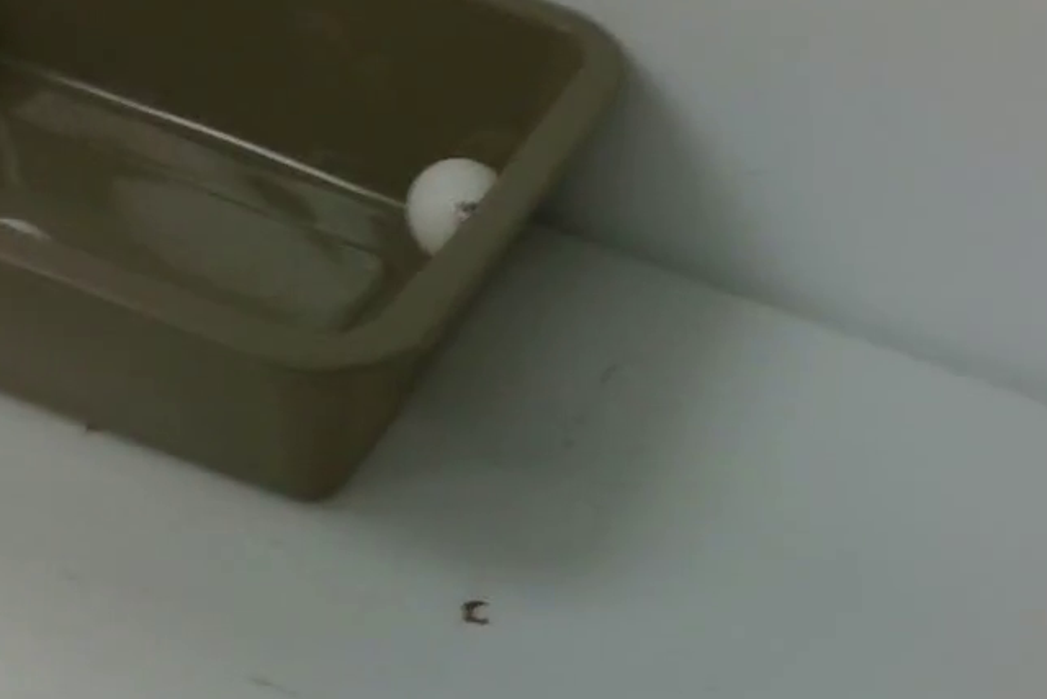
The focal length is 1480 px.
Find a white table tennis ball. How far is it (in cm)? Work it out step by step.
Location: (455, 174)
Endpoints: (412, 231), (475, 160)
Size in the image = √((475 − 412)² + (231 − 160)²) = 95 px
True size ≈ 3.6 cm
Depth = focal length × true size / size in the image = 1480 × 3.6 / 95 = 56.1 cm
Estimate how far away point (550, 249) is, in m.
0.600
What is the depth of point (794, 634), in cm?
48.2
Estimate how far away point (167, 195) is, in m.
0.573
